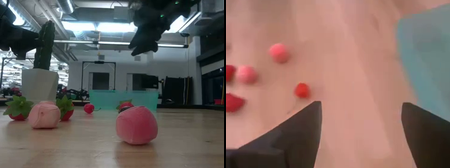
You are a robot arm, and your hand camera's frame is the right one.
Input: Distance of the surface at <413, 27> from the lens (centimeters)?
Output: About 28.9 cm.
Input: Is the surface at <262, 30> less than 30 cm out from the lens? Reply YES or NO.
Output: NO.
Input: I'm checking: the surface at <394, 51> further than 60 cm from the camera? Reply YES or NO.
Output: NO.
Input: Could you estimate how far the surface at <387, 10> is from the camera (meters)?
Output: The camera is 0.364 m from the surface at <387, 10>.
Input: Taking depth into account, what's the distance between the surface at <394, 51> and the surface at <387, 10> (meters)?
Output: Approximately 0.092 m.
